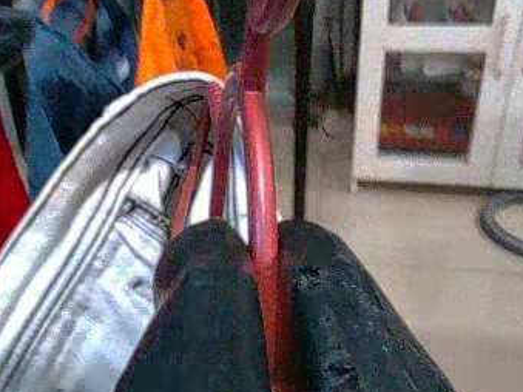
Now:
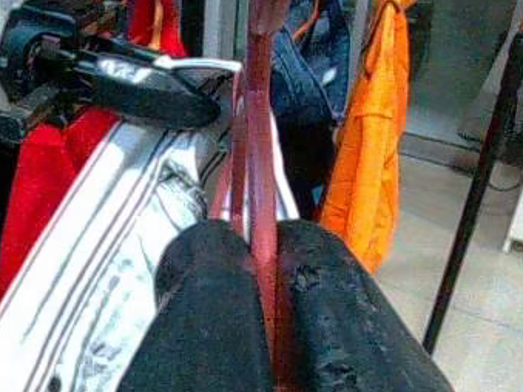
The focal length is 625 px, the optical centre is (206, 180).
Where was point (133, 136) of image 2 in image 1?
moved
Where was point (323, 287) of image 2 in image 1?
on the gripper
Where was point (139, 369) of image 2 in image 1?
on the gripper
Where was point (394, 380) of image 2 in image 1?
on the gripper
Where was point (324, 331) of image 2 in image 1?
on the gripper
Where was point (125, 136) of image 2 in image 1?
moved
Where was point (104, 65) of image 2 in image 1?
moved
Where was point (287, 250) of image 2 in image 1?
on the gripper
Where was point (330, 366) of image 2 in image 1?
on the gripper
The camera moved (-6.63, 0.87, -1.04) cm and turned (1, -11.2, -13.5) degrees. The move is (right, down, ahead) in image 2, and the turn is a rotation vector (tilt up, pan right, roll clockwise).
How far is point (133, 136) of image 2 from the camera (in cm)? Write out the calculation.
Same point in image 1: it moved, so can't triangulate
Estimated depth ≈ 28.4 cm
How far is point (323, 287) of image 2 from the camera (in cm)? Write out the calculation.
Same point in image 1: it moves with the camera, so can't triangulate
Estimated depth ≈ 7.4 cm
